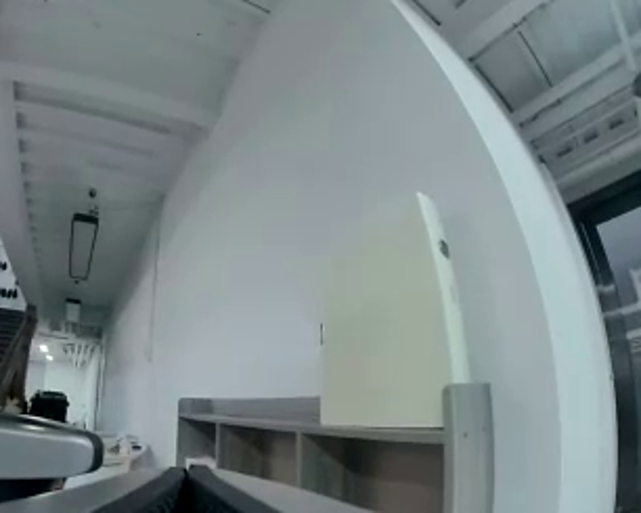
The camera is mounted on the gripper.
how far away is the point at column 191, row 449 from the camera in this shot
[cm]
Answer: 85.9 centimeters
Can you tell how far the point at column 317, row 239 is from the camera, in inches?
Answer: 31.5 inches
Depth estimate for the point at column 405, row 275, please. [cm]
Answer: 49.2 centimeters
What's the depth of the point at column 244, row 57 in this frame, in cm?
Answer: 156.5 centimeters
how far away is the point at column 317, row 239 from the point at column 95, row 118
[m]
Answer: 1.831 meters
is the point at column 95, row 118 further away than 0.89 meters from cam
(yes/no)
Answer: Yes
